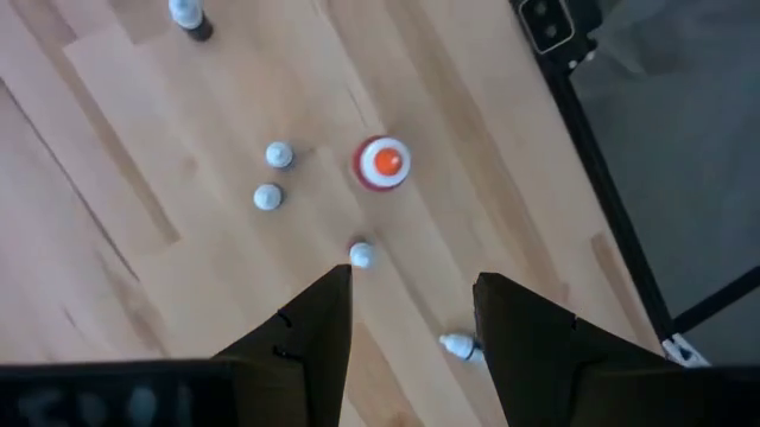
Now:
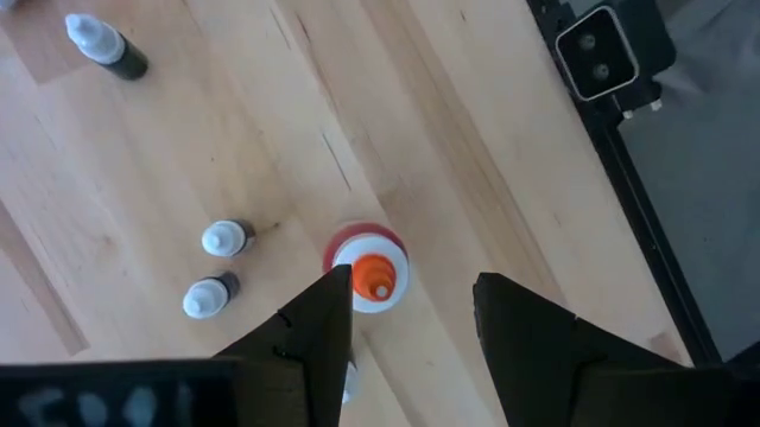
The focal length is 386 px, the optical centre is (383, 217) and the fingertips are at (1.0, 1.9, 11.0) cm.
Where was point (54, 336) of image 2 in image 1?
[154, 229]
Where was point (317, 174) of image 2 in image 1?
[340, 114]
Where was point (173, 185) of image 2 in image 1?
[235, 121]
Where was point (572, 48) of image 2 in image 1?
[531, 13]
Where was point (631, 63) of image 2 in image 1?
[568, 22]
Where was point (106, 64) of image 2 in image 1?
[189, 29]
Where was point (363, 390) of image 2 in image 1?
[377, 269]
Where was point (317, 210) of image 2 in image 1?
[341, 140]
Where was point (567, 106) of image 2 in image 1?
[529, 59]
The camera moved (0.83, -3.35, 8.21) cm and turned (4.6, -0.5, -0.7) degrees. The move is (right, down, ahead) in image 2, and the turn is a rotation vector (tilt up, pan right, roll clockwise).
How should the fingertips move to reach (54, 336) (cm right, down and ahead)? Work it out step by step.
In image 1: (154, 229)
Lens distortion: small
With the camera's turn undone = (154, 229) rotated by (-4.6, 0.5, 0.7) degrees = (157, 257)
Shift in x = 157 − 54 = 103 px
Pixels from centre = 157 − 383 = -226 px
Depth = (focal length × move right − pixels from centre × move ahead) / shift = (386 × 0.83 − (-226) × 8.21) / 103 = (320.38 − (-1855.46)) / 103 = 2175.84 / 103 = 21.1 cm
Right of the camera ≈ -18.3 cm
Down from the camera ≈ 6.6 cm
From the fingertips = (right, down, depth) − fingertips = (-18.3, 6.6, 21.1) − (1.0, 1.9, 11.0) = (-19.3, 4.7, 10.1) cm
Would the fingertips close on that exact spot? no
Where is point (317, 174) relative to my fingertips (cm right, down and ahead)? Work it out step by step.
In image 1: (340, 114)
Lens distortion: small
With the camera's turn undone = (340, 114) rotated by (-4.6, 0.5, 0.7) degrees = (345, 146)
Shift in x = 345 − 317 = 28 px
Pixels from centre = 345 − 383 = -38 px
Depth = (focal length × move right − pixels from centre × move ahead) / shift = (386 × 0.83 − (-38) × 8.21) / 28 = (320.38 − (-311.98)) / 28 = 632.36 / 28 = 22.6 cm
Right of the camera = (x − centre x) × depth / focal length = (317 − 383) × 22.6 / 386 = -3.9 cm
Down from the camera = (y − centre y) × depth / focal length = (174 − 217) × 22.6 / 386 = -2.5 cm
From the fingertips = (right, down, depth) − fingertips = (-3.9, -2.5, 22.6) − (1.0, 1.9, 11.0) = (-4.9, -4.4, 11.6) cm
Would the fingertips close on that exact spot? no
